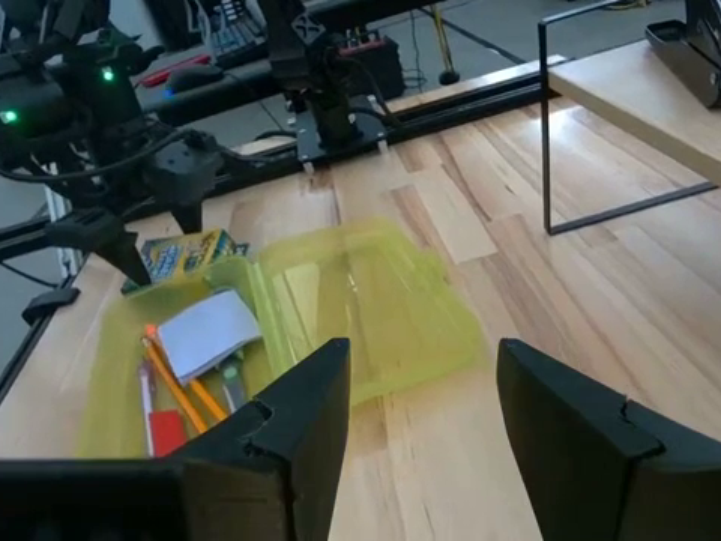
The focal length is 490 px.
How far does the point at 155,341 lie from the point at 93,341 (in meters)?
0.089

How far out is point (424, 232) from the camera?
494 mm

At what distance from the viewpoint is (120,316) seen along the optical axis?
50.5 centimetres

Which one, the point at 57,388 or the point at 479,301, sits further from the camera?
the point at 57,388

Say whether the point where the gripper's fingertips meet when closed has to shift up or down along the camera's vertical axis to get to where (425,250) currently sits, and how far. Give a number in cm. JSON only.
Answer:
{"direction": "up", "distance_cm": 3.9}

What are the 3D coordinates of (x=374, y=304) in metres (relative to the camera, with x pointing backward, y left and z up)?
(-0.424, -0.013, -0.030)

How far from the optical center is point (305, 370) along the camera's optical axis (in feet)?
0.286

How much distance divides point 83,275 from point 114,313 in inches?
5.33

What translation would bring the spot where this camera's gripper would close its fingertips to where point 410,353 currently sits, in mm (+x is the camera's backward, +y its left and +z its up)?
(-258, -22, -44)

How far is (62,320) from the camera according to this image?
535mm

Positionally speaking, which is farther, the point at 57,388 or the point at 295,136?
the point at 295,136

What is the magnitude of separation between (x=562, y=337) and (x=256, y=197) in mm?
453

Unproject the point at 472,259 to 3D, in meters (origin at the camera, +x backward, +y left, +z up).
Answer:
(-0.440, -0.103, 0.010)

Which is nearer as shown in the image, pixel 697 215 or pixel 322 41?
pixel 697 215

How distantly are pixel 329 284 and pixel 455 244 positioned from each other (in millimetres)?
126

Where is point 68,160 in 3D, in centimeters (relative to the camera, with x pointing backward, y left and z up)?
(-40.1, 23.4, 8.9)

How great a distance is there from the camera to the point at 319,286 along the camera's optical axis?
1.521ft

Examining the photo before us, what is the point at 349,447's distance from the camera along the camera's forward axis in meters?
0.316

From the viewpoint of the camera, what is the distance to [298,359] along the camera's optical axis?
392 millimetres

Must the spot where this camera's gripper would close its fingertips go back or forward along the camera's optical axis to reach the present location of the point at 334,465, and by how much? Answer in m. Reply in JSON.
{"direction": "back", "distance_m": 0.022}

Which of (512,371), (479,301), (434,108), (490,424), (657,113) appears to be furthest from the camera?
(434,108)

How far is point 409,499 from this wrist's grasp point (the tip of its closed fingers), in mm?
204

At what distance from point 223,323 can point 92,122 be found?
0.643 ft

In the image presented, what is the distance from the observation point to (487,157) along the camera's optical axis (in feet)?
1.945

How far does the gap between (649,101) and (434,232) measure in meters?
0.241

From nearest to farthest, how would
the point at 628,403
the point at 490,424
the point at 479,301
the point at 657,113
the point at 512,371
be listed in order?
the point at 628,403, the point at 512,371, the point at 657,113, the point at 490,424, the point at 479,301

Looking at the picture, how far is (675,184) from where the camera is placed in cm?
45.2
